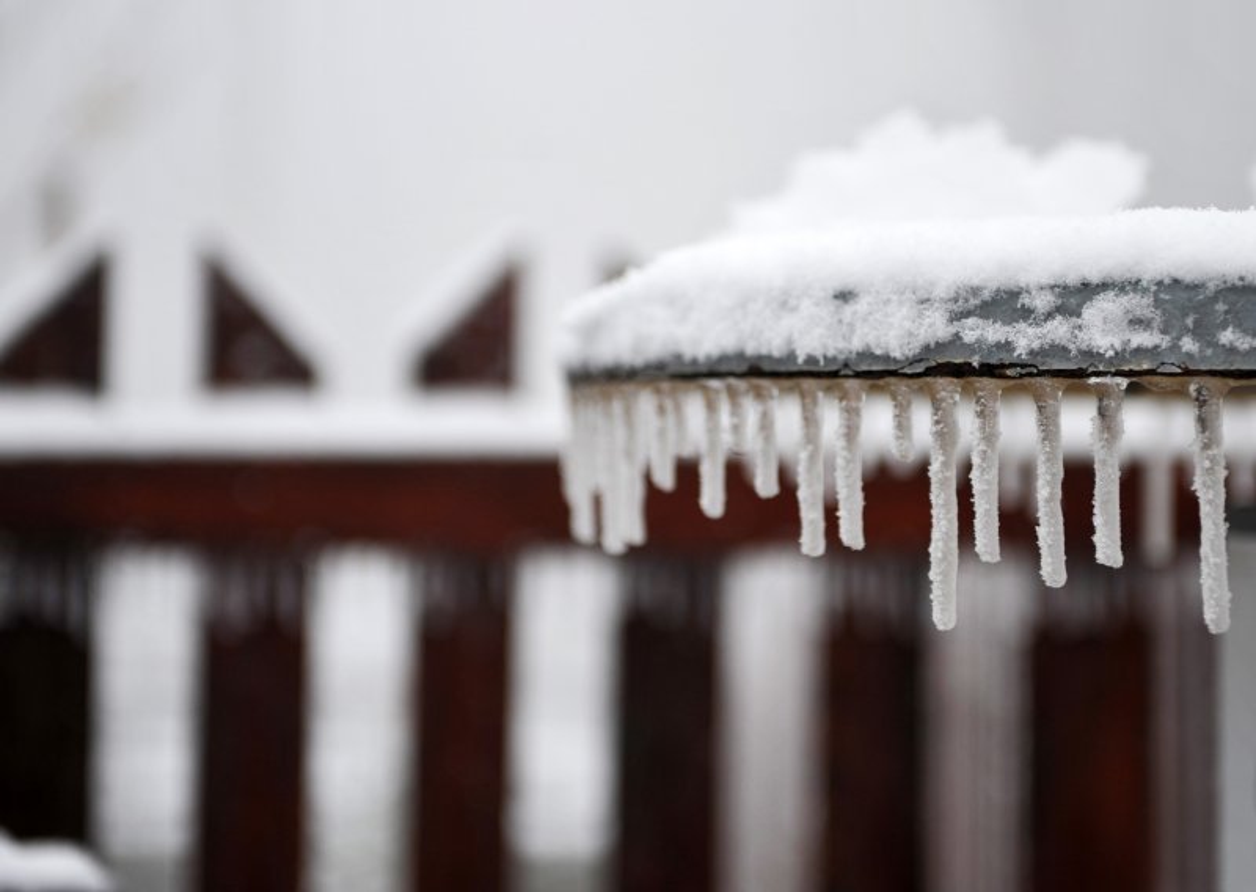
grip width for the icicle at [1212, 503]: 1.0 cm
the icicle at [1212, 503] length estimate: 9.9 cm
viewer distance to the icicle at [1212, 503]: 72.5 cm
